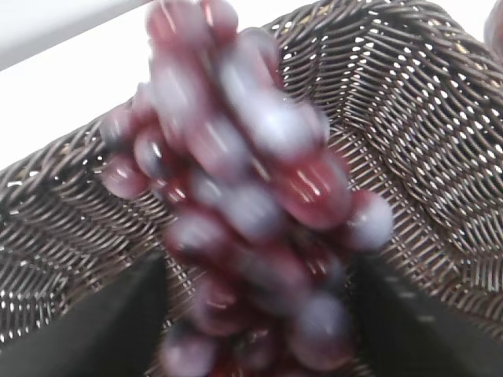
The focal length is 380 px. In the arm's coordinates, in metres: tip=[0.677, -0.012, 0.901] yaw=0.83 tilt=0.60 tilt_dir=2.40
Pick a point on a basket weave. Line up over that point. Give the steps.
Basket weave: pixel (405, 86)
Where the gripper would land: (256, 278)
Offset right in the picture ≈ 0.084 m
Offset up in the picture ≈ 0.109 m
Picture right, in the arm's axes = (cos(yaw), sin(yaw)) = (cos(0.83), sin(0.83)) = (0.675, 0.738)
Picture up, in the arm's axes = (-sin(yaw), cos(yaw)) = (-0.738, 0.675)
Move = offset right · picture right + offset up · picture up = 0.084 · (0.675, 0.738) + 0.109 · (-0.738, 0.675) = (-0.024, 0.136) m
Goal = tip + move = (0.677, -0.012) + (-0.024, 0.136) = (0.653, 0.124) m
Distance to move = √((-0.024)² + 0.136²) = 0.138 m
Lined up to begin with (within 0.02 m)? 0.138 ≥ 0.02, so no
